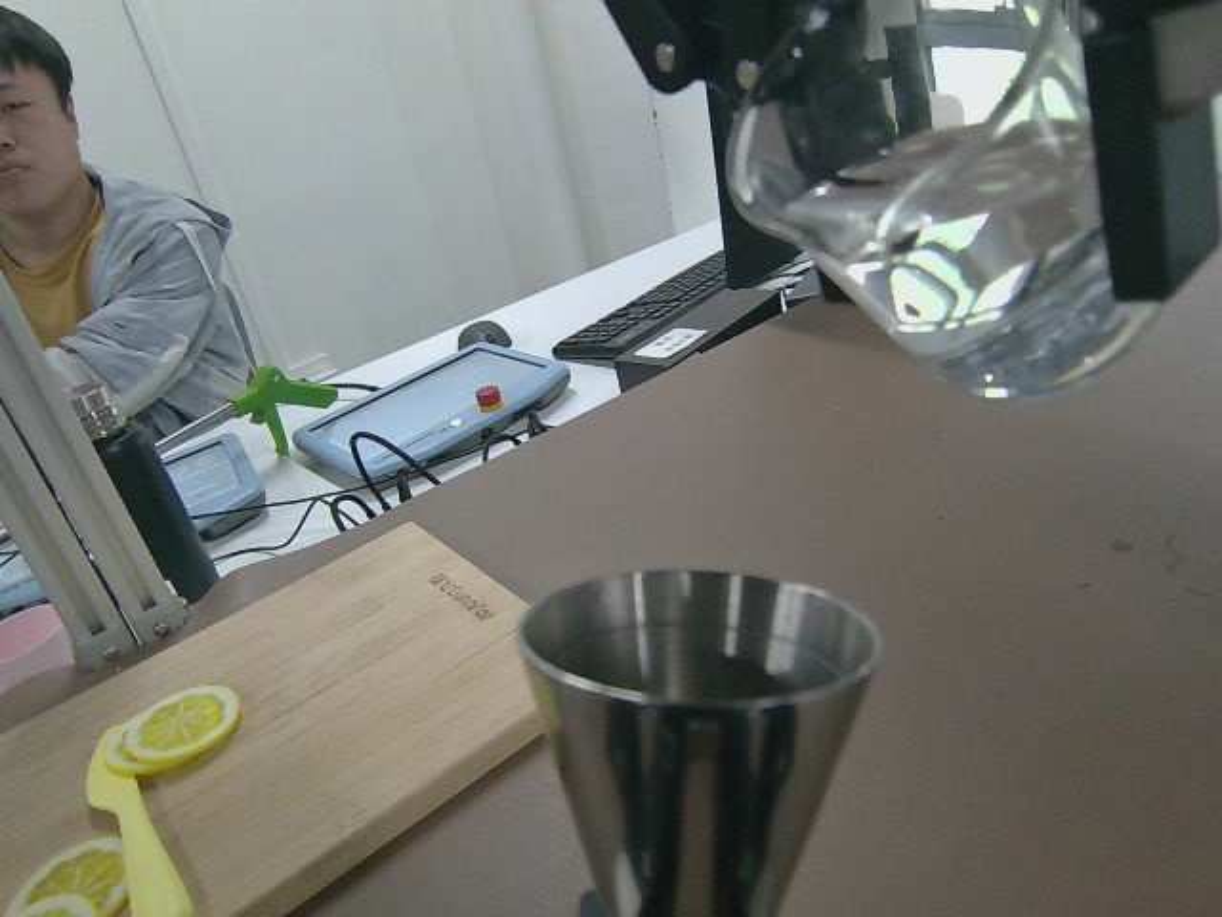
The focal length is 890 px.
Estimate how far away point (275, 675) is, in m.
0.511
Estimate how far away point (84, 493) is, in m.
0.543
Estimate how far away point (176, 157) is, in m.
2.248
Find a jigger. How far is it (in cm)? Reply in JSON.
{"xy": [697, 715], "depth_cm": 9.7}
